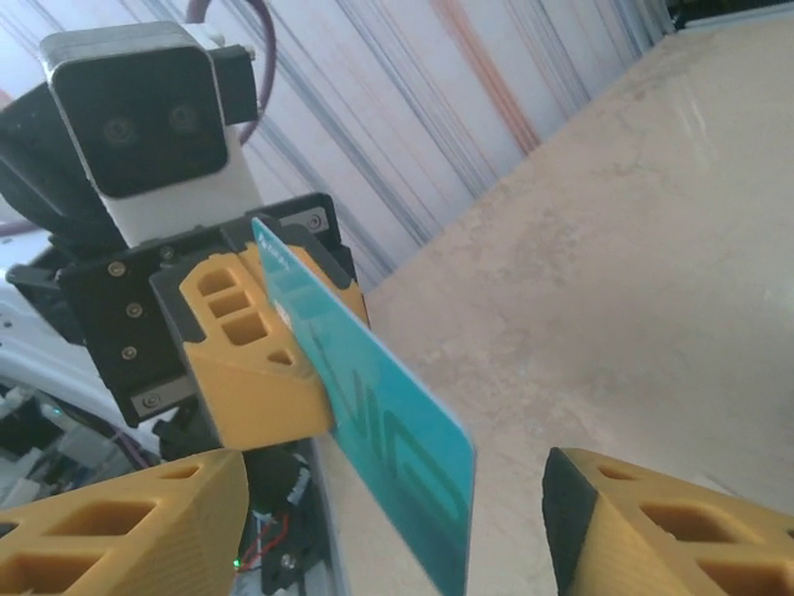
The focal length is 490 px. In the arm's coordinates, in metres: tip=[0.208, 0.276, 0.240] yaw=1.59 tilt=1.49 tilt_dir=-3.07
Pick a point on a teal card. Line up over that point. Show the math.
Teal card: at (410, 450)
Where the gripper would land: (397, 471)
Gap right in the picture ≈ 0.009 m
Gap up in the picture ≈ -0.004 m
Picture right, in the arm's axes = (cos(yaw), sin(yaw)) = (cos(1.59), sin(1.59)) = (-0.019, 1.000)
Picture up, in the arm's axes = (-sin(yaw), cos(yaw)) = (-1.000, -0.019)
Move = gap right × picture right + gap up × picture up = 0.009 × (-0.019, 1.000) + (-0.004) × (-1.000, -0.019) = (0.004, 0.009) m
New position = tip + move = (0.208, 0.276) + (0.004, 0.009) = (0.212, 0.285) m
Length of the move = √(0.004² + 0.009²) = 0.010 m
Lined up before the move (within 0.02 m)? 0.010 < 0.02, so yes
